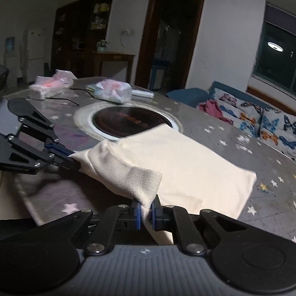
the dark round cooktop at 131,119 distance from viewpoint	48.8 cm
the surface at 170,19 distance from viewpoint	313.1 cm
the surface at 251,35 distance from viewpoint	136.1 cm
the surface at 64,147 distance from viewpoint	22.3 cm
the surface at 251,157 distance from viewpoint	42.9 cm
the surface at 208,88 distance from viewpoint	195.1 cm
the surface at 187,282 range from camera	3.7 cm
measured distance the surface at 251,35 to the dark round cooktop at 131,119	198.1 cm
